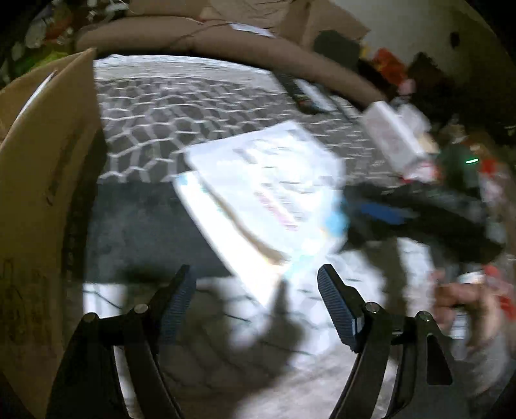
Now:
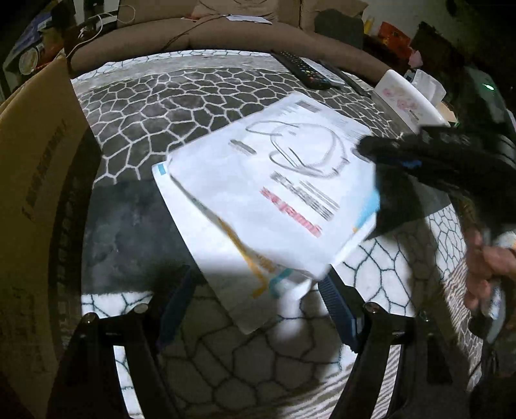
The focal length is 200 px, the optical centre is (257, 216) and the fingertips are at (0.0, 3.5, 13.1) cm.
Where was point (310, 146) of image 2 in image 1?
[292, 168]
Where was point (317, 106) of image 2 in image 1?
[303, 136]
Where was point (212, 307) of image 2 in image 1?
[209, 298]
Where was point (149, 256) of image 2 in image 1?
[154, 251]
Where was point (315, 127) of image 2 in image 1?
[298, 154]
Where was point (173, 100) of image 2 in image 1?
[177, 108]
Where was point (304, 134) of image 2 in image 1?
[289, 158]
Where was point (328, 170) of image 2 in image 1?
[304, 189]
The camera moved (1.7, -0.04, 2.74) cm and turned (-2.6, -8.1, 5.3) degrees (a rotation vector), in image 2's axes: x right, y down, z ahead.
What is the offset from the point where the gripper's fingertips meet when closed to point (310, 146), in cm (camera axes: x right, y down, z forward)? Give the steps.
Same point in image 1: (292, 168)
Lens distortion: too large to triangulate
Depth by eye ≈ 17.4 cm
Right of the camera ≈ 4.9 cm
Down from the camera ≈ -6.5 cm
Offset = (right, down, depth) - fingertips = (4.9, -6.5, 17.4) - (0.0, 3.5, 13.1) = (4.9, -10.0, 4.3) cm
Between the fingers? no
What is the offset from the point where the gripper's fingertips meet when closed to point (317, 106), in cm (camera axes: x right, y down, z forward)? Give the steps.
Same point in image 1: (303, 136)
Lens distortion: too large to triangulate
Depth by eye ≈ 21.7 cm
Right of the camera ≈ 7.7 cm
Down from the camera ≈ -13.9 cm
Offset = (right, down, depth) - fingertips = (7.7, -13.9, 21.7) - (0.0, 3.5, 13.1) = (7.7, -17.4, 8.6) cm
Between the fingers? no
